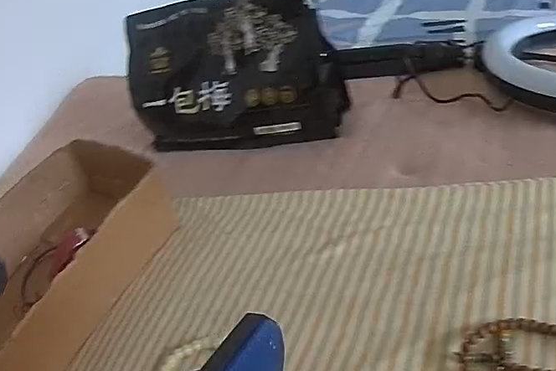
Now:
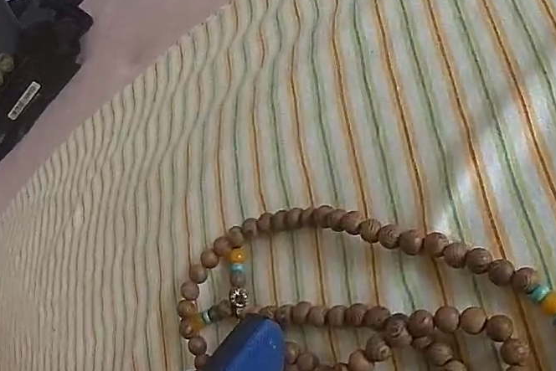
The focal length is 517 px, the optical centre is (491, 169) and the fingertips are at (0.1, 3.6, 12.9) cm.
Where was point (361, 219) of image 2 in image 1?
out of view
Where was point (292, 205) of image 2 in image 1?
[550, 322]
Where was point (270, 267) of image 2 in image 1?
[525, 346]
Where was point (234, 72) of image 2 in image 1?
[515, 229]
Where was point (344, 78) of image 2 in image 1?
out of view
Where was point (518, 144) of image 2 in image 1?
out of view
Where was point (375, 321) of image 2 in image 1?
out of view
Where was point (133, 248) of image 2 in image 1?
[408, 295]
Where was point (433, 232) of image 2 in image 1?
out of view
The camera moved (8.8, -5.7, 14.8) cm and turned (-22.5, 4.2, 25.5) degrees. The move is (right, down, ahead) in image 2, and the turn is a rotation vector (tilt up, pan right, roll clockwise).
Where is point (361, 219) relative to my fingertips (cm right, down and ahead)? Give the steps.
In image 1: out of view, so can't triangulate
Estimated depth ≈ 14.3 cm
Right of the camera = (x - centre x) · depth / focal length = (361 - 491) · 14.3 / 517 = -3.6 cm
Down from the camera = (y - centre y) · depth / focal length = (219 - 169) · 14.3 / 517 = 1.4 cm
Offset = (right, down, depth) - fingertips = (-3.6, 1.4, 14.3) - (0.1, 3.6, 12.9) = (-3.7, -2.2, 1.4) cm
Is that point where the fingertips would close? no
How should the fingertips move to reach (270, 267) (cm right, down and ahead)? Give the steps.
In image 1: (525, 346)
Lens distortion: too large to triangulate
Estimated depth ≈ 15.5 cm
Right of the camera ≈ -7.2 cm
Down from the camera ≈ 3.2 cm
Offset = (right, down, depth) - fingertips = (-7.2, 3.2, 15.5) - (0.1, 3.6, 12.9) = (-7.3, -0.4, 2.6) cm
Is that point where the fingertips would close? no
